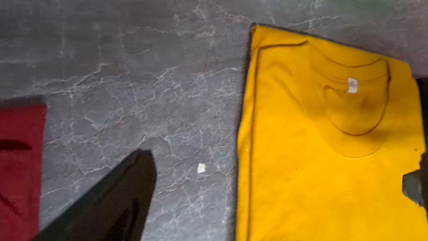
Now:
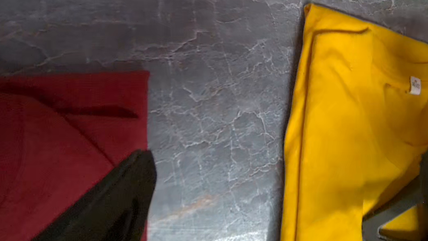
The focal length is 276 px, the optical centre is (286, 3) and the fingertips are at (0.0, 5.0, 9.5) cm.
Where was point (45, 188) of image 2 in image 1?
out of view
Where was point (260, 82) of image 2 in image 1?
[167, 107]
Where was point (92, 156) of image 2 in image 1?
out of view
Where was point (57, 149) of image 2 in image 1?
out of view
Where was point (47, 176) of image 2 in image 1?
out of view
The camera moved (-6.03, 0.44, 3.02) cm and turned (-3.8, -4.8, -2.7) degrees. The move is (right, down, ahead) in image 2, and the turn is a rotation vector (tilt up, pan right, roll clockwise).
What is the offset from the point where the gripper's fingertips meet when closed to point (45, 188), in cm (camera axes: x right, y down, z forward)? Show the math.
Same point in image 1: out of view, so can't triangulate
Estimated depth ≈ 12.5 cm
Right of the camera ≈ -10.9 cm
Down from the camera ≈ 7.9 cm
Offset = (right, down, depth) − fingertips = (-10.9, 7.9, 12.5) − (0.0, 5.0, 9.5) = (-10.9, 2.9, 3.0) cm
Between the fingers? no
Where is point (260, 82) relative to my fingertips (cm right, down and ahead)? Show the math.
Same point in image 1: (167, 107)
Lens distortion: small
Corrected for the turn = (167, 107) rotated by (3.8, 4.8, 2.7) degrees = (192, 79)
Shift in x = 192 − 260 = -68 px
Pixels from centre = 192 − 286 = -94 px
Depth = (focal length × move right − pixels from centre × move ahead) / shift = (276 × (-6.03) − (-94) × 3.02) / (-68) = (-1664.28 − (-283.88)) / (-68) = -1380.4 / (-68) = 20.3 cm
Right of the camera ≈ -1.9 cm
Down from the camera ≈ 5.4 cm
Offset = (right, down, depth) − fingertips = (-1.9, 5.4, 20.3) − (0.0, 5.0, 9.5) = (-1.9, 0.4, 10.8) cm
Between the fingers? no
